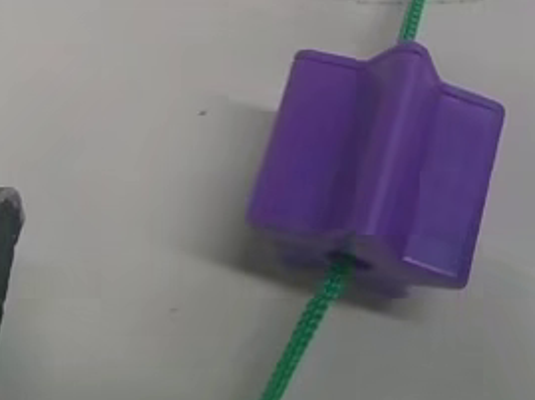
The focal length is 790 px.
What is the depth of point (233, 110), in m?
0.127
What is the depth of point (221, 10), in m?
0.134
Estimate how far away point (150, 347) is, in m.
0.110
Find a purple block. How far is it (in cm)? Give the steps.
Position in the image: (376, 168)
Endpoints: (354, 257), (411, 42)
Span in the image = √((411 − 354)² + (257 − 42)²) = 222 px
Physical span ≈ 2.9 cm
Distance = focal length × physical span / span in the image = 790 × 2.9 / 222 = 10.3 cm
